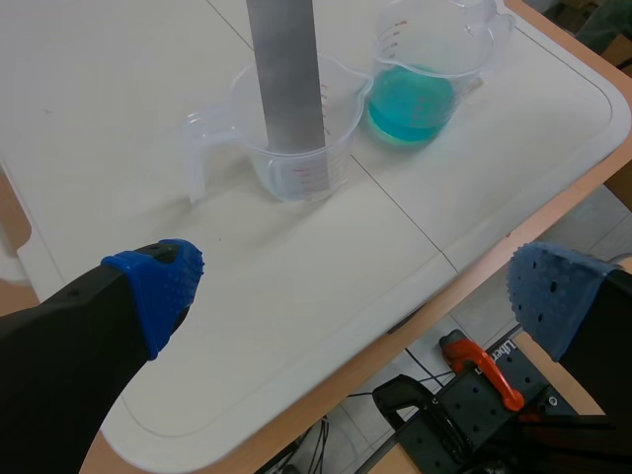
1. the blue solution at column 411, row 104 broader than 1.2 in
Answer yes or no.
Yes.
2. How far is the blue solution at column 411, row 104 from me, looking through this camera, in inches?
Somewhere near 12.5 in.
